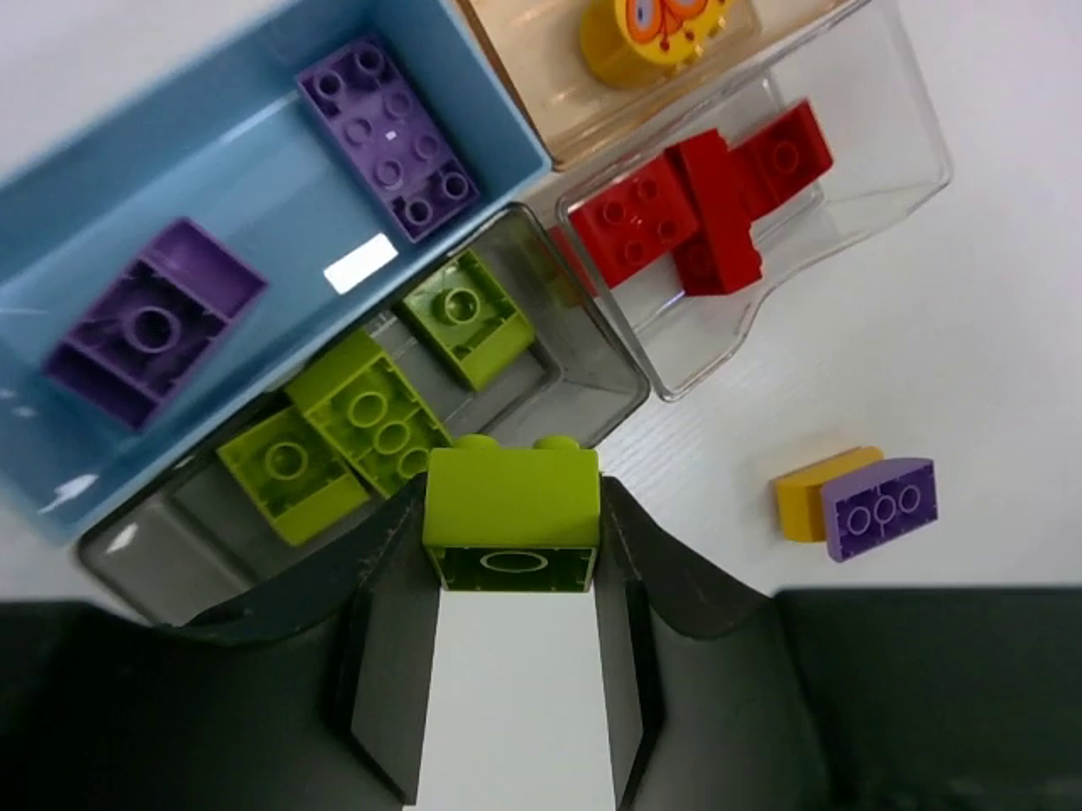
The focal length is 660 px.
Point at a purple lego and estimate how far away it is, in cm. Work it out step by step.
Location: (359, 92)
Endpoints: (351, 163), (425, 112)
Size in the image = sqrt((425 - 351)^2 + (163 - 112)^2) = 90 px
True size ≈ 3.1 cm
Depth = focal length * true size / size in the image = 660 * 3.1 / 90 = 22.7 cm
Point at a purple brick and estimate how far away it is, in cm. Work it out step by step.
Location: (885, 499)
Endpoints: (863, 468), (893, 538)
Size in the image = sqrt((893 - 863)^2 + (538 - 468)^2) = 76 px
True size ≈ 3.7 cm
Depth = focal length * true size / size in the image = 660 * 3.7 / 76 = 32.1 cm
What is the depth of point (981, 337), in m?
0.377
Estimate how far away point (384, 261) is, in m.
0.246
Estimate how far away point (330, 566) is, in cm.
9.2
